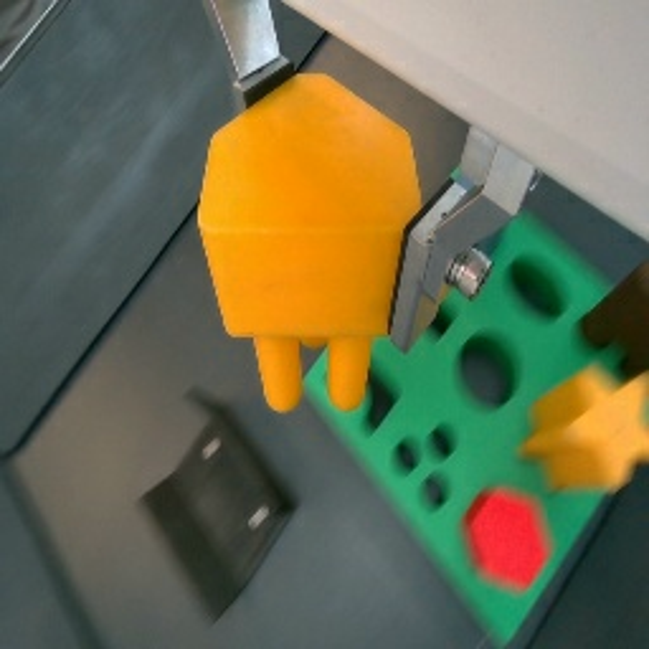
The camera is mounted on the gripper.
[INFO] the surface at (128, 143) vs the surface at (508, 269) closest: the surface at (508, 269)
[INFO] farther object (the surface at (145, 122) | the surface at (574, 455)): the surface at (145, 122)
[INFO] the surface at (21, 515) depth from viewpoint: 17.7 inches
